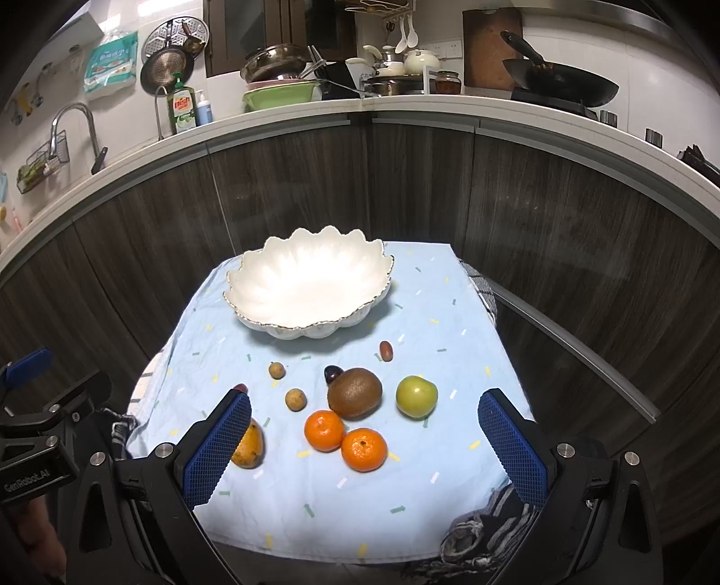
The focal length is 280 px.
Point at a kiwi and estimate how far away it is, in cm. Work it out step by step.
Position in the image: (356, 390)
Edges: (336, 412), (374, 374)
Apparent size = sqrt((374 - 336)**2 + (412 - 374)**2) = 54 px
Actual size ~ 6.0 cm
Distance from the camera = focal length * actual size / apparent size = 280 * 6.0 / 54 = 31.1 cm
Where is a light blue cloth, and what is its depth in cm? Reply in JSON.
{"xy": [303, 504], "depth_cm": 22.7}
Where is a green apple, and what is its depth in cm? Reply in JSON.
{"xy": [416, 397], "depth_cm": 28.2}
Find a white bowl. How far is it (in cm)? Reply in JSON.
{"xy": [308, 285], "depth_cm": 50.7}
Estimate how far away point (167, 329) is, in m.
0.663
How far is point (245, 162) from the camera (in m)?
0.567
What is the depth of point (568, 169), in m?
0.311
